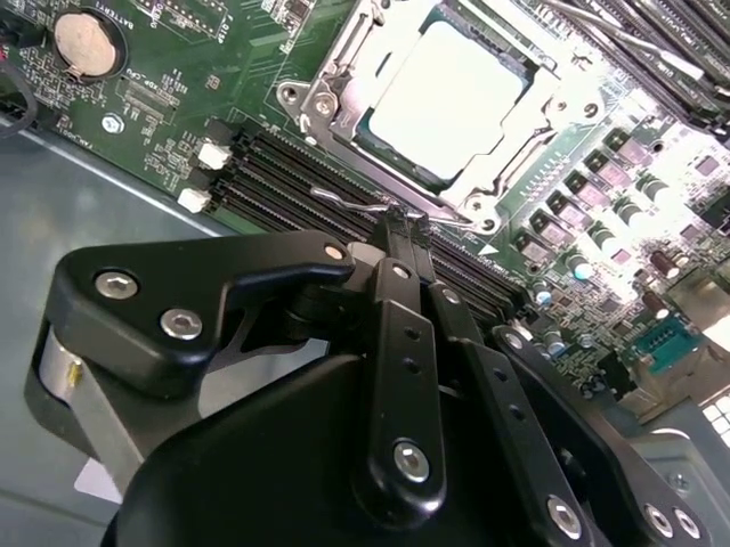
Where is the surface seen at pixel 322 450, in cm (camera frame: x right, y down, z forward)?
(-0.6, 2.6, 6.6)

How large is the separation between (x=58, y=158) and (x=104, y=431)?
145 millimetres

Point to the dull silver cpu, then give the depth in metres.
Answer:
[451,96], 0.155 metres

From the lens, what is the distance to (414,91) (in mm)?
154

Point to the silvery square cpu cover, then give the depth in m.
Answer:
[516, 149], 0.167 m

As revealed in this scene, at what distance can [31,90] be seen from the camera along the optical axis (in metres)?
0.166

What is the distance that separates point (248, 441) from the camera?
0.062 meters

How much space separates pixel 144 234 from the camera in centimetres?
17.6

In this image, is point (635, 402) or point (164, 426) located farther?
point (635, 402)

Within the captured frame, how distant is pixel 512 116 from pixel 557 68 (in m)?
0.021

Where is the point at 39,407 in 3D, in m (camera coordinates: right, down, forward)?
(-0.058, 0.025, 0.080)

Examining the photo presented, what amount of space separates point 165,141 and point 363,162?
7.7 cm

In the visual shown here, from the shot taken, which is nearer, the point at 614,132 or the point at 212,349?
the point at 212,349

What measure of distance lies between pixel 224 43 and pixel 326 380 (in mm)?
131

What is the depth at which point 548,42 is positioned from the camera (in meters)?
0.150

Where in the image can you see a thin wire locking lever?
(363, 209)

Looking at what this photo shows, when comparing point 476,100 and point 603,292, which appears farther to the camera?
point 603,292

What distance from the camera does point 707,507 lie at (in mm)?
163

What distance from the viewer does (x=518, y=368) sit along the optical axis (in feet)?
0.354

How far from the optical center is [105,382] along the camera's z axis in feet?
0.224
